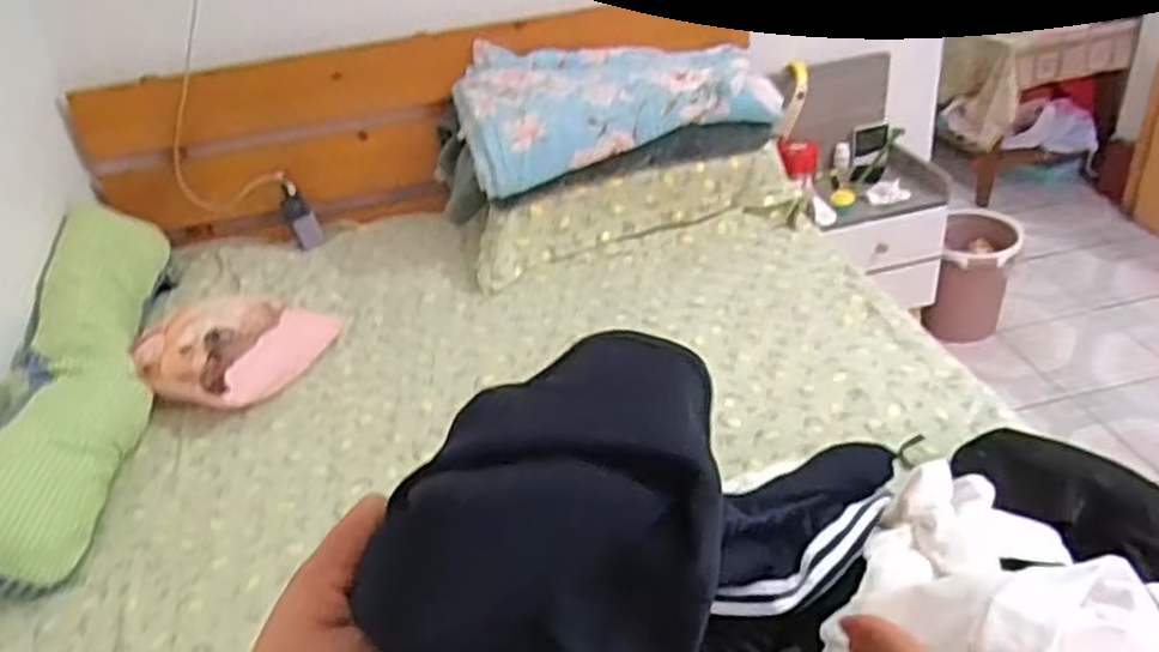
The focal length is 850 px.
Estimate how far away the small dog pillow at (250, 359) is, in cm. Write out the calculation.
Endpoints: (133, 346), (329, 346)
Actual size ≈ 33.2 cm
Size in pixels = 329 − 133 = 196 px
Distance = focal length × actual size ÷ size in pixels = 850 × 33.2 ÷ 196 = 144.0 cm
